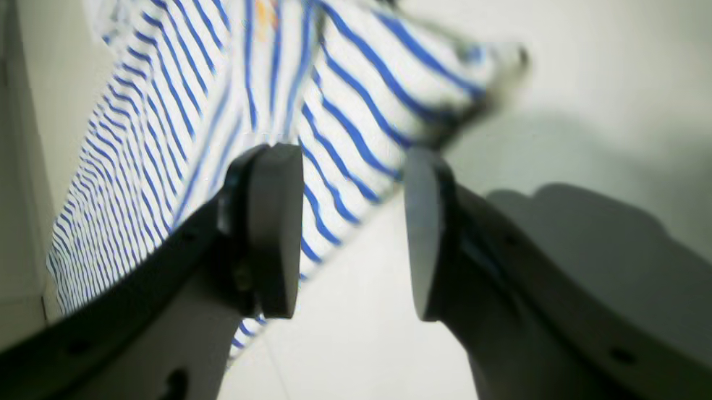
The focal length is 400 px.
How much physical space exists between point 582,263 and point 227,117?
24.9 cm

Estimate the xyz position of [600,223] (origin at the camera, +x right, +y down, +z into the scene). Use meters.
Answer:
(0.087, 0.008, 0.143)

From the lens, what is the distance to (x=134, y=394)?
0.06 metres

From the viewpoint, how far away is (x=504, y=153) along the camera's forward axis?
0.542ft

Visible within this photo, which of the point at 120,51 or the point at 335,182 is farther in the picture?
the point at 120,51

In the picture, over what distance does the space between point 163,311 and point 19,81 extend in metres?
1.04

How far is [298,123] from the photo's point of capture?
24.5 cm

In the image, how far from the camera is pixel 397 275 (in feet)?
0.65

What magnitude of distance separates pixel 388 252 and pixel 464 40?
0.10 meters

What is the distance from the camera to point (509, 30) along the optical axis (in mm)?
166

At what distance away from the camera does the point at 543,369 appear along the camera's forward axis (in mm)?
62

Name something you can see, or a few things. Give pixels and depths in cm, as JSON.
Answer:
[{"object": "striped cloth", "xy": [210, 93], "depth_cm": 31.1}]

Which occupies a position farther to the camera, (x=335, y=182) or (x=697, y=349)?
(x=335, y=182)

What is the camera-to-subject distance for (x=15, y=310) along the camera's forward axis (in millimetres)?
664

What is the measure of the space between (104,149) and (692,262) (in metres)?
0.55

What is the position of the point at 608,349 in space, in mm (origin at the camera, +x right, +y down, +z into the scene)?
(35, 21, 55)

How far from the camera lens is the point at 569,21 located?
0.15m

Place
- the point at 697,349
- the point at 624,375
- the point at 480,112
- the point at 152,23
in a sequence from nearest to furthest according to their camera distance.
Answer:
the point at 624,375 → the point at 697,349 → the point at 480,112 → the point at 152,23
